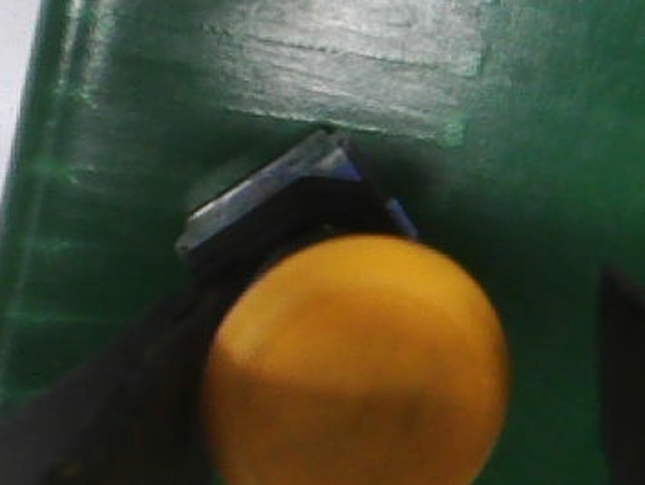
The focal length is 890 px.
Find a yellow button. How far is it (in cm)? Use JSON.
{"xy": [357, 383], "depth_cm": 10.4}
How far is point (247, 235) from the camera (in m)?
0.15
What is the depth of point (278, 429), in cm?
10.4
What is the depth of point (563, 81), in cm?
18.8
